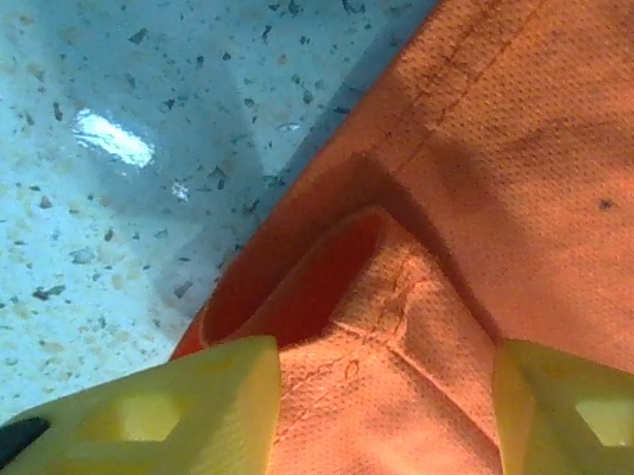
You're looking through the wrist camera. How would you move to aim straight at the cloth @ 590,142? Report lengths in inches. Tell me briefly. Approximately 1.6 in to the right and 1.1 in up.
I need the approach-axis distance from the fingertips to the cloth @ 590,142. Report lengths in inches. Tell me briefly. Close to 1.2 in.
